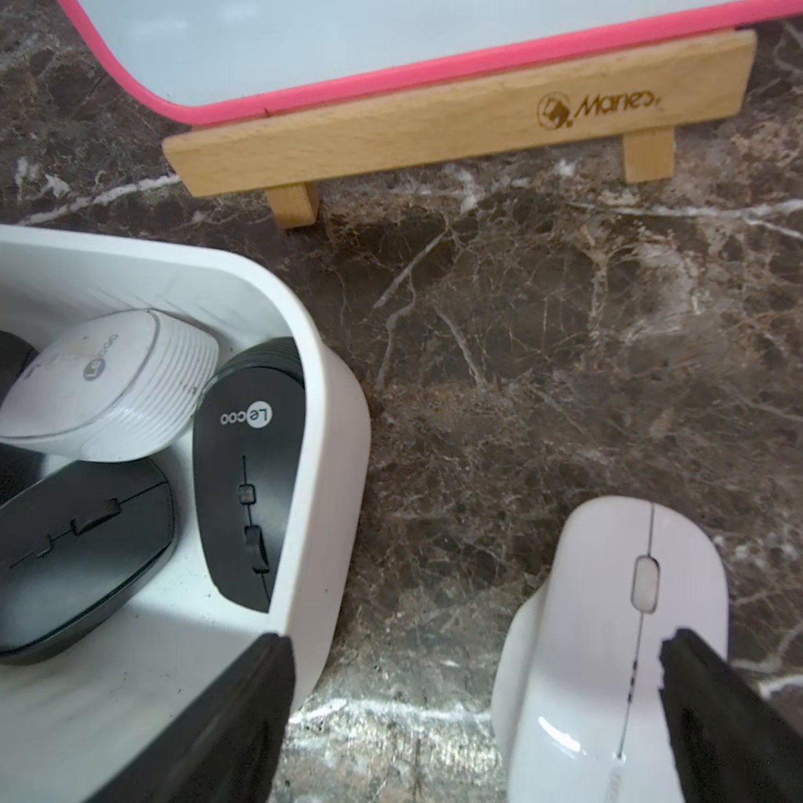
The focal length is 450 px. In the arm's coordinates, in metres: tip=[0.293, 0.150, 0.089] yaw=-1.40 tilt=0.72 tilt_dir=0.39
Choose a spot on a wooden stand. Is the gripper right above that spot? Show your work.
Wooden stand: at (457, 132)
Where the gripper would land: (509, 597)
Gap right in the picture ≈ -0.010 m
Gap up in the picture ≈ 0.142 m
Picture right, in the arm's axes = (cos(yaw), sin(yaw)) = (cos(-1.40), sin(-1.40)) = (0.170, -0.985)
Picture up, in the arm's axes = (-sin(yaw), cos(yaw)) = (0.985, 0.170)
Move = gap right × picture right + gap up × picture up = -0.010 × (0.170, -0.985) + 0.142 × (0.985, 0.170) = (0.138, 0.034) m
Target = tip + move = (0.293, 0.150) + (0.138, 0.034) = (0.431, 0.184) m
Distance to move = √(0.138² + 0.034²) = 0.142 m
Lined up (within 0.02 m)? 0.142 ≥ 0.02, so no
